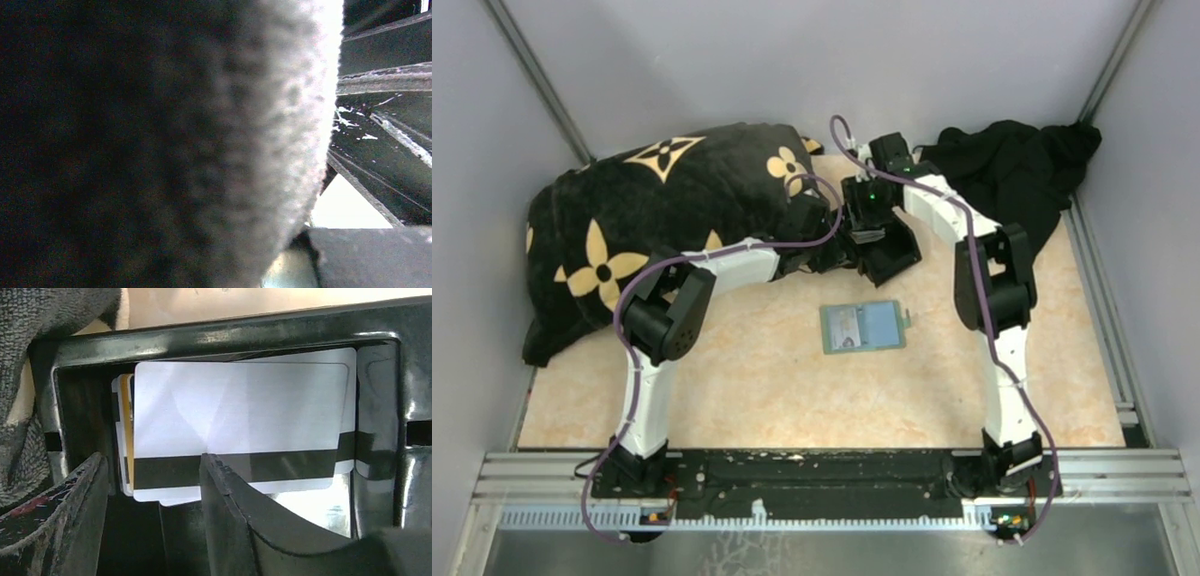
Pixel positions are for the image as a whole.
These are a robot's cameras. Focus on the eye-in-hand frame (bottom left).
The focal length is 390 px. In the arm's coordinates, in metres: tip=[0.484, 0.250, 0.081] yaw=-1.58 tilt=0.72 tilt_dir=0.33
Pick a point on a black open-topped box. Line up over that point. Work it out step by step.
Black open-topped box: pixel (253, 327)
Where the gripper would land: (155, 460)
Gap right in the picture ≈ 0.036 m
Gap up in the picture ≈ 0.050 m
Picture right, in the arm's axes = (cos(yaw), sin(yaw)) = (cos(-1.58), sin(-1.58)) = (-0.009, -1.000)
Picture up, in the arm's axes = (-sin(yaw), cos(yaw)) = (1.000, -0.009)
Move = gap right × picture right + gap up × picture up = 0.036 × (-0.009, -1.000) + 0.050 × (1.000, -0.009) = (0.050, -0.036) m
New position = tip + move = (0.484, 0.250) + (0.050, -0.036) = (0.534, 0.214) m
Distance to move = √(0.050² + (-0.036)²) = 0.062 m
Already lined up (within 0.02 m)? 0.062 ≥ 0.02, so no
